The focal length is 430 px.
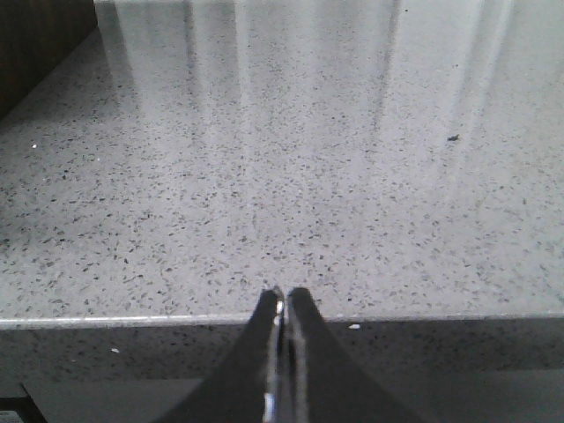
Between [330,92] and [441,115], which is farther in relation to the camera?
[330,92]

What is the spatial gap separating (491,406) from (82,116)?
0.956 feet

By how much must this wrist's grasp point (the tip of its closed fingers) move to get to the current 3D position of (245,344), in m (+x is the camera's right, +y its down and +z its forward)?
(-0.009, -0.004, -0.032)

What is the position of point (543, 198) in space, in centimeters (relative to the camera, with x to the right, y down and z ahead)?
(13.6, -0.2, 23.0)

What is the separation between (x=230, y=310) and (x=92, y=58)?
0.31m

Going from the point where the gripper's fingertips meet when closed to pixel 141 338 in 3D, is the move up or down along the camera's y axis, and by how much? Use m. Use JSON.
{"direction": "down", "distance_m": 0.021}

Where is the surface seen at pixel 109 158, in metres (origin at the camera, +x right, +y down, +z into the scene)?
(-0.103, -0.026, 0.255)

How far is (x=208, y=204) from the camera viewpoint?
0.22 m

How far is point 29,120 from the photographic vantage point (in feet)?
0.94

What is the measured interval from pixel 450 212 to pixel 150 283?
0.484 ft

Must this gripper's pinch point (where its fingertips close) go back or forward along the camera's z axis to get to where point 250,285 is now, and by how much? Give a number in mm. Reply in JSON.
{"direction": "forward", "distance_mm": 62}

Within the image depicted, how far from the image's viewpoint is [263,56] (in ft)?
1.29

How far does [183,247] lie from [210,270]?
0.78 inches

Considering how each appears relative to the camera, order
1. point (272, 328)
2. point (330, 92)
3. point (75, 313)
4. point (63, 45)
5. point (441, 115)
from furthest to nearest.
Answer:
point (63, 45) > point (330, 92) > point (441, 115) > point (75, 313) > point (272, 328)

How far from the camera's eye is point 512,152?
26.8 cm

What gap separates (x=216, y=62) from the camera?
38.1 centimetres

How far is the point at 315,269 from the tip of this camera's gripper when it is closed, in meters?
0.07

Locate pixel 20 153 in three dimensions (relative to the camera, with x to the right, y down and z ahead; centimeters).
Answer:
(-15.6, -2.9, 25.6)

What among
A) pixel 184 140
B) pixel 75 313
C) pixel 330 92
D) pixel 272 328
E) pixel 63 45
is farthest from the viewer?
pixel 63 45

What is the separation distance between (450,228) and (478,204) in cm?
2.8

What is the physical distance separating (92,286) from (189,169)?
9.1 cm

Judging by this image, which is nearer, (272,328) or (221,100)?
(272,328)

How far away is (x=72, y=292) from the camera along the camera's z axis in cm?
17.5

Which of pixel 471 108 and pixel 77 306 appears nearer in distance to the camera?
pixel 77 306

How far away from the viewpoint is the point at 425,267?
0.19 meters

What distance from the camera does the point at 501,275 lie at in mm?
186

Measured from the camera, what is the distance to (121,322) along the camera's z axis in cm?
16.5
